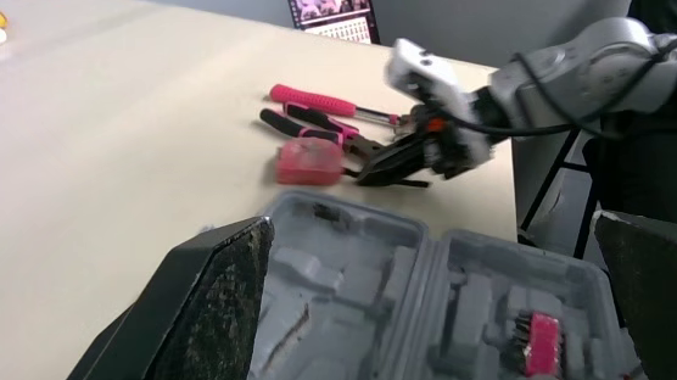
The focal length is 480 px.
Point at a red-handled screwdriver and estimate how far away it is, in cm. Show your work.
Position in the image: (283, 94)
Edges: (271, 91), (398, 121)
Apparent span = √((398 - 271)² + (121 - 91)²) = 130 px
True span ≈ 14.0 cm
Distance = focal length · true span / apparent span = 480 · 14.0 / 130 = 51.7 cm
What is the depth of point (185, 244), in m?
0.076
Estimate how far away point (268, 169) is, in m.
0.395
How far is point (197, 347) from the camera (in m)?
0.065
